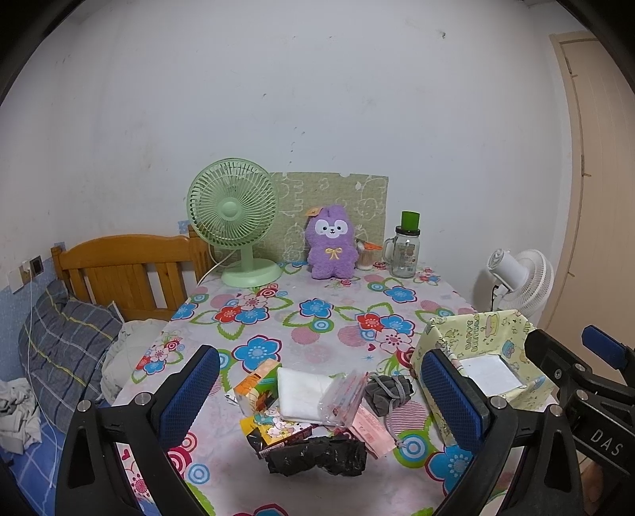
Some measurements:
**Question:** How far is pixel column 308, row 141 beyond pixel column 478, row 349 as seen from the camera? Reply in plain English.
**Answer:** The distance from the camera to pixel column 308, row 141 exceeds that to pixel column 478, row 349 by 12.3 in.

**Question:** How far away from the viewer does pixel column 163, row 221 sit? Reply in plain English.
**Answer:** Along the camera's viewing axis, pixel column 163, row 221 is 27.4 in out.

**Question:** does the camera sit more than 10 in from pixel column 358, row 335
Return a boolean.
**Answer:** true

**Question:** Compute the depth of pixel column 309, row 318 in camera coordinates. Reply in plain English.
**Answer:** The distance from the camera to pixel column 309, row 318 comes out to 19.4 in.

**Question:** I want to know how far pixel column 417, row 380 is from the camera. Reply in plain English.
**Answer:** From the viewpoint of this photo, pixel column 417, row 380 is 13.0 in away.

